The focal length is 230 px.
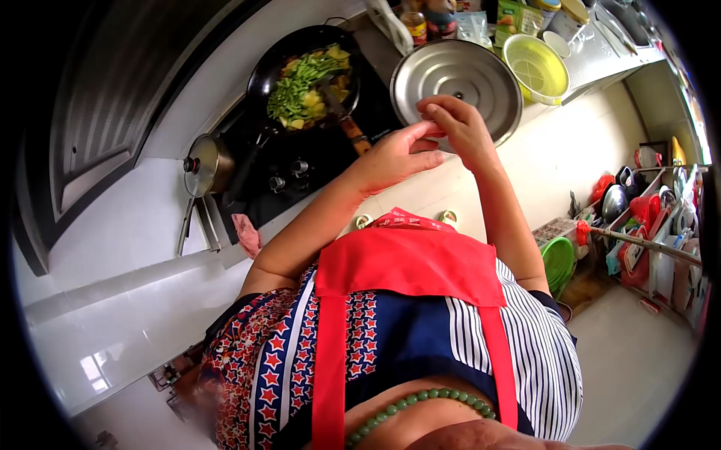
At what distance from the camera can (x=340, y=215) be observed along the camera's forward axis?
0.299 metres

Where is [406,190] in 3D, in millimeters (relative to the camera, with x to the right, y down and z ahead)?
(238, -200, 1360)

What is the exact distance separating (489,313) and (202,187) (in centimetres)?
76.0

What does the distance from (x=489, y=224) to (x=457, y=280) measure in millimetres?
148

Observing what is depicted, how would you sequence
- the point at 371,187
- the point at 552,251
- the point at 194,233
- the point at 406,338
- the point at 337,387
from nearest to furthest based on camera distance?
the point at 337,387 → the point at 406,338 → the point at 371,187 → the point at 194,233 → the point at 552,251

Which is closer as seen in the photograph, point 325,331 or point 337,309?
point 325,331

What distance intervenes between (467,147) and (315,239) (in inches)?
9.10

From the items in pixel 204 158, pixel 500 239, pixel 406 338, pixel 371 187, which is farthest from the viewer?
pixel 204 158

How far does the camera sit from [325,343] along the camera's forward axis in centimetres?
16.4

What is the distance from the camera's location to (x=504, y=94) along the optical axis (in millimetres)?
408

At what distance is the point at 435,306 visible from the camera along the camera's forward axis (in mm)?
189

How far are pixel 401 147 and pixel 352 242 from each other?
13.0 centimetres

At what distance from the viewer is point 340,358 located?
0.153 m

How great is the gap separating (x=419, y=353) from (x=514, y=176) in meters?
1.450

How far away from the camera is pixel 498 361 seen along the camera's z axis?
0.139 metres

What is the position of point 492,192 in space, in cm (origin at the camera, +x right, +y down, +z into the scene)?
(17.0, -4.2, 27.6)

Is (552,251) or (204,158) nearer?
(204,158)

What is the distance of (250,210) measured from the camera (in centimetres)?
93.9

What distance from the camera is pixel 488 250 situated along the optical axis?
10.60 inches

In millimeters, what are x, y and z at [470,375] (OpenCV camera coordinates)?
(76, 110, 129)

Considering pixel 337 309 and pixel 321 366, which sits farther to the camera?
pixel 337 309

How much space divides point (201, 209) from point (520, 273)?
1.040m

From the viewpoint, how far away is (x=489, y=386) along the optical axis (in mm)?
122
